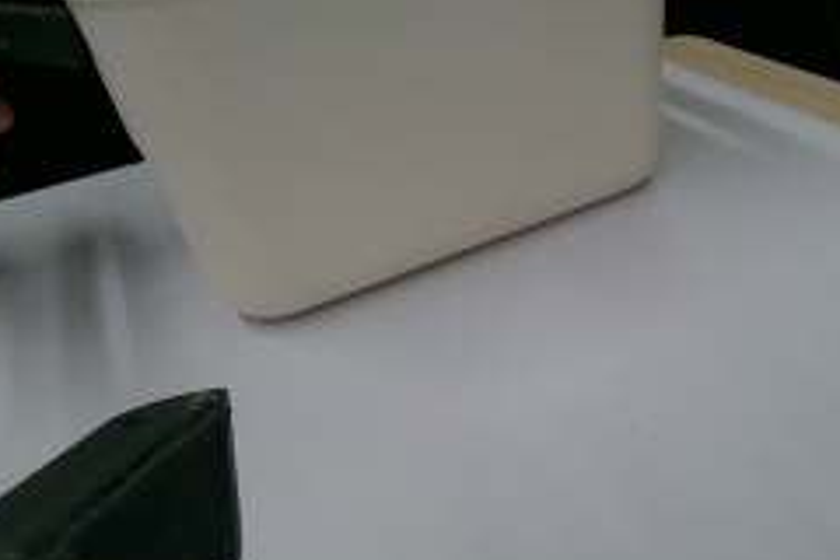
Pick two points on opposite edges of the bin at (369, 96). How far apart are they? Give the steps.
Physical size ≈ 24.5 cm
Opposite edges: (127, 127), (659, 127)
Apparent size = 659 - 127 = 532 px
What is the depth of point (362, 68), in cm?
29.9
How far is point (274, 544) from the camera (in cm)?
25.3
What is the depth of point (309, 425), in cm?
29.9
